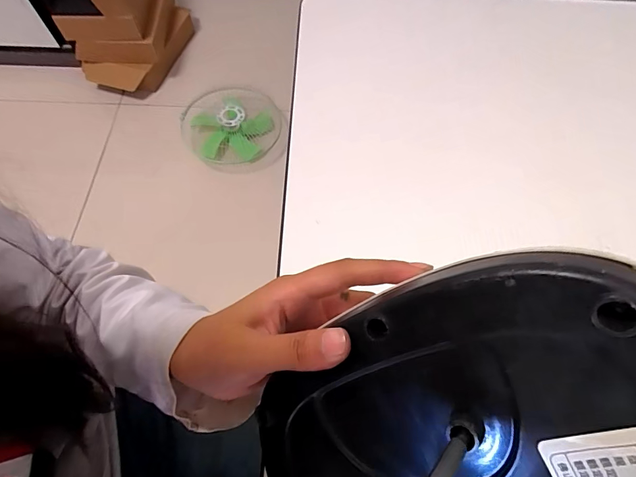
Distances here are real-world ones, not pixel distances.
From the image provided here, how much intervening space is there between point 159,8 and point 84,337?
1333 millimetres

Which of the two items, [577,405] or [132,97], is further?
[132,97]

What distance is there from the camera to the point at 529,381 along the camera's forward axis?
0.13m

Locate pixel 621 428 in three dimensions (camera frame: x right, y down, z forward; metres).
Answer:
(0.095, 0.059, 0.118)

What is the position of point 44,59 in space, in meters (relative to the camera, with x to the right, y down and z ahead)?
(-0.964, -0.630, 1.330)

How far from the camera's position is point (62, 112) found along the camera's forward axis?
1.39m

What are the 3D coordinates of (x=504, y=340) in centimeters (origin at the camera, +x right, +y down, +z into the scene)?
(6.7, 3.7, 13.5)

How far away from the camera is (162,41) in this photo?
126.5 centimetres

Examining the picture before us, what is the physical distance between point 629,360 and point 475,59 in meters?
0.61

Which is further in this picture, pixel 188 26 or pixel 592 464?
pixel 188 26

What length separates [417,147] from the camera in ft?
2.58

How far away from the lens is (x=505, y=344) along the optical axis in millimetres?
135

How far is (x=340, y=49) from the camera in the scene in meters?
0.62

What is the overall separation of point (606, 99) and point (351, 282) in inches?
25.63

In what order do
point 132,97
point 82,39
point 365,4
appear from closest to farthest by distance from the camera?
point 365,4
point 82,39
point 132,97

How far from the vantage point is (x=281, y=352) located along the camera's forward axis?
0.592 ft

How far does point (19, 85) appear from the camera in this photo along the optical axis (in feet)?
4.41

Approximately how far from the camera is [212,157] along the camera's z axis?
1.18m

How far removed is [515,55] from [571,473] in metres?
0.63

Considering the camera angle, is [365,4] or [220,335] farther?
[365,4]

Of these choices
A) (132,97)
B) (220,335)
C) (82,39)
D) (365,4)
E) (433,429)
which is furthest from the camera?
(132,97)

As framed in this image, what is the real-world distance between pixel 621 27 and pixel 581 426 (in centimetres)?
63.4

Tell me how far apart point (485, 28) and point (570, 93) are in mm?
193
